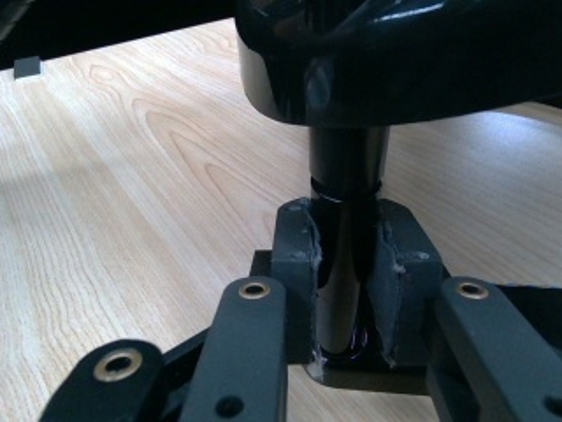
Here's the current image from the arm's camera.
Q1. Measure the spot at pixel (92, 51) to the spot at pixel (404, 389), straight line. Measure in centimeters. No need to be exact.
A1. 41 centimeters

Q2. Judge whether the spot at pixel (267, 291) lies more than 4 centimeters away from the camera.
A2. yes

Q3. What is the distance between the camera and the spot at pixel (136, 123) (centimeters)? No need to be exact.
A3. 27 centimeters

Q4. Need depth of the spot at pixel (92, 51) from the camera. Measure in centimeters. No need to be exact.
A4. 38 centimeters

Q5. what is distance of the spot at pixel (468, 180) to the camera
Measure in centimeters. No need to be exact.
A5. 20 centimeters

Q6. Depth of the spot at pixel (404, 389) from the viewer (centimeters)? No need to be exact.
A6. 10 centimeters

